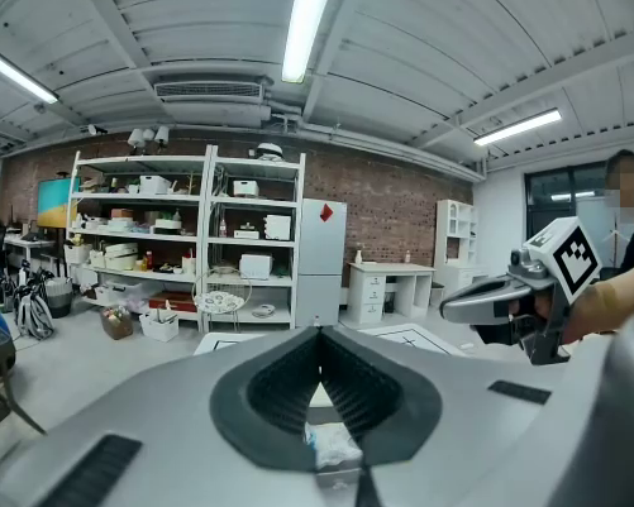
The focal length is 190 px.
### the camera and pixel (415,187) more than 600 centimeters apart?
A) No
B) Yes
A

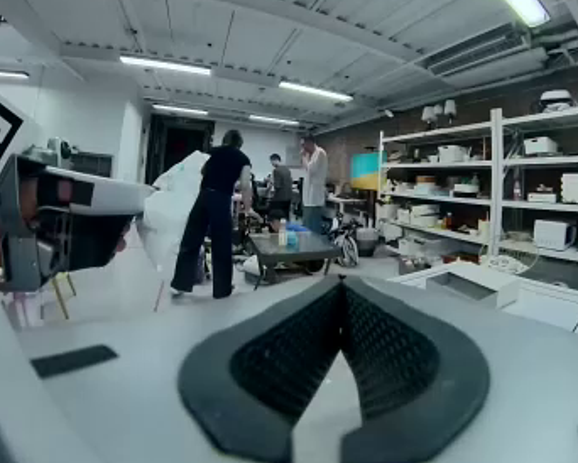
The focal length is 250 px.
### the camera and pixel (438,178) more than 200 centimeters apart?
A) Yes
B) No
A

